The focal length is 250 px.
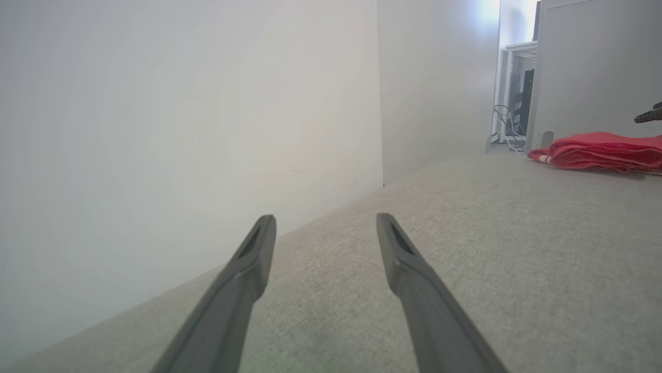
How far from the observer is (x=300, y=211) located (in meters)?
0.436

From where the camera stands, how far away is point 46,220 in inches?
8.49

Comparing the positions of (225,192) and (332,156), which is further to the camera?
(332,156)

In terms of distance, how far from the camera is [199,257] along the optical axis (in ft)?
1.082

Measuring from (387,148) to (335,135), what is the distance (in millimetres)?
174

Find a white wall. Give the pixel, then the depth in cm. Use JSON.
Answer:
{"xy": [180, 129], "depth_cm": 29.5}

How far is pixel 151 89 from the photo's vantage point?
26.5 centimetres

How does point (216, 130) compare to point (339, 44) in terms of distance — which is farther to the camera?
point (339, 44)

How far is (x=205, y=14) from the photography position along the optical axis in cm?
28.1

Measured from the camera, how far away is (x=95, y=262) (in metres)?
0.248

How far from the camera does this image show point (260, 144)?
36.9 centimetres

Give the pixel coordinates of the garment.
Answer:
(600, 151)

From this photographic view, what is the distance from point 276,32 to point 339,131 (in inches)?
7.56

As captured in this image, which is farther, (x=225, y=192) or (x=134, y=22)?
(x=225, y=192)

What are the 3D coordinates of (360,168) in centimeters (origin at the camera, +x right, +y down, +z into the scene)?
(6.4, -1.8, 53.1)

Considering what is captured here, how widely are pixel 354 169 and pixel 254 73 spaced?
26.4 centimetres

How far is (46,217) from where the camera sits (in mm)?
215

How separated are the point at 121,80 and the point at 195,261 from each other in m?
0.223

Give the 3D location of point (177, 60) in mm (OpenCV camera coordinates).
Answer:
(-167, -127, 274)
